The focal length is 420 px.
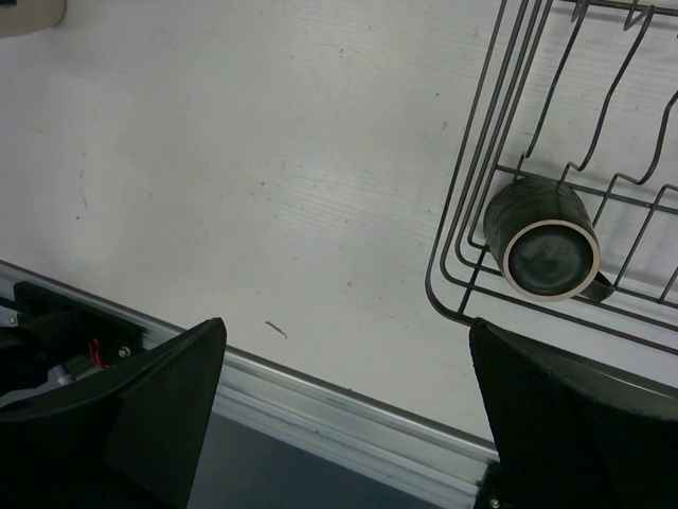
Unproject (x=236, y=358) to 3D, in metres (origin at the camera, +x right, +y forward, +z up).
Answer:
(-0.124, 0.465, -0.109)

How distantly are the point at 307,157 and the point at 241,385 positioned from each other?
27.2cm

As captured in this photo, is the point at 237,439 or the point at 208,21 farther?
the point at 237,439

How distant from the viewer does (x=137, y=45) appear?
1.267 ft

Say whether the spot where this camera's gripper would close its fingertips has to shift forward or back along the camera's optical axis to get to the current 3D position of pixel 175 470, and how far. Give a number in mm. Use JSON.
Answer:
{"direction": "back", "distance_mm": 43}

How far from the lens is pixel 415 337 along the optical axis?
0.387 m

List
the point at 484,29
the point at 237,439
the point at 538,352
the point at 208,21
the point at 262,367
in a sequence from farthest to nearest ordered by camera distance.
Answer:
the point at 237,439, the point at 262,367, the point at 208,21, the point at 484,29, the point at 538,352

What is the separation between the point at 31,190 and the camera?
491 mm

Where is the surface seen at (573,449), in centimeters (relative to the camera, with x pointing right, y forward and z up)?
(4.3, 7.8, -3.5)

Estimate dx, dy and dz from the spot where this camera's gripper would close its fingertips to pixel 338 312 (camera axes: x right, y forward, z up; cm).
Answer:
(-0.7, 25.6, -3.2)

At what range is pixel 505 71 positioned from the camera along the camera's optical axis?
0.297 m

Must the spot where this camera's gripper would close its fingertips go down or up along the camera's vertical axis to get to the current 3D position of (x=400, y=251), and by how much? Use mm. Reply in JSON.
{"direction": "up", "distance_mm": 26}

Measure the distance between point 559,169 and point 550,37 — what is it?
90 millimetres

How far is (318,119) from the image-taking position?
0.353 meters

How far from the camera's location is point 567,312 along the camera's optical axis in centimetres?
33.6

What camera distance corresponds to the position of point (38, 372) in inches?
17.71

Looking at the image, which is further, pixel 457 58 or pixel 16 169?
pixel 16 169

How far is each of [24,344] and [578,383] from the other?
540 millimetres

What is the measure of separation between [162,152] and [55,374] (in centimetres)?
32.9

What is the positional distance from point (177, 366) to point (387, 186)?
271 mm

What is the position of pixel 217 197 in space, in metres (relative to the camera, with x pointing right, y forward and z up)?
(-0.128, 0.410, 0.062)

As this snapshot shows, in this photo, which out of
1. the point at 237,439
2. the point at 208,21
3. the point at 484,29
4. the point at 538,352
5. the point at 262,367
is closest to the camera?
the point at 538,352

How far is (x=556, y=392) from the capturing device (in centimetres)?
8.4

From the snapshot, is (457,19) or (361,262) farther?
(361,262)

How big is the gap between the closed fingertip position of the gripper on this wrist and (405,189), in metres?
0.218

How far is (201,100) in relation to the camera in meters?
0.383
